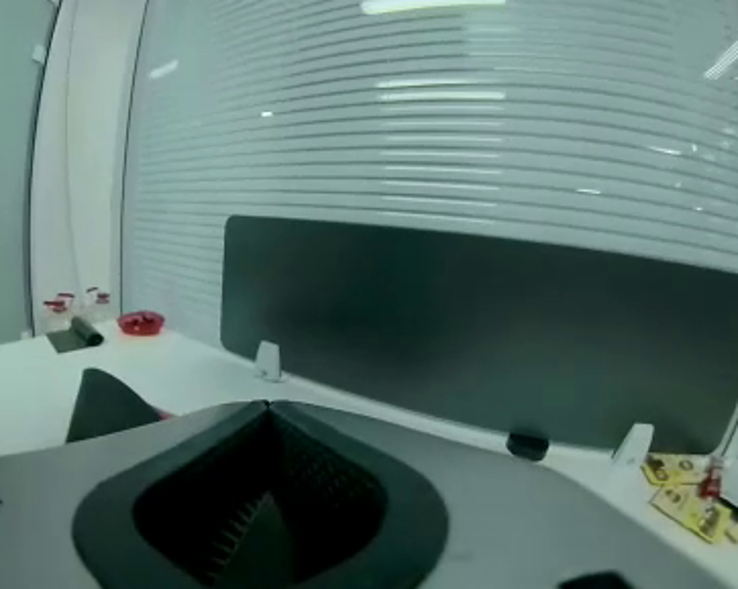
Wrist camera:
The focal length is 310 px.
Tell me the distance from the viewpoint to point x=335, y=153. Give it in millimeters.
428 millimeters.
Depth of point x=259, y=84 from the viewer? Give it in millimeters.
431 millimeters.
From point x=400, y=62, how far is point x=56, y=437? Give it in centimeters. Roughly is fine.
66 centimeters.
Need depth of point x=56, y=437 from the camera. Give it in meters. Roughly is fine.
0.21 meters.
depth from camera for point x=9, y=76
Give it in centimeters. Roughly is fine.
51 centimeters.
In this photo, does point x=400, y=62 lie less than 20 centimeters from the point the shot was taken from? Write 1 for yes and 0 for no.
0
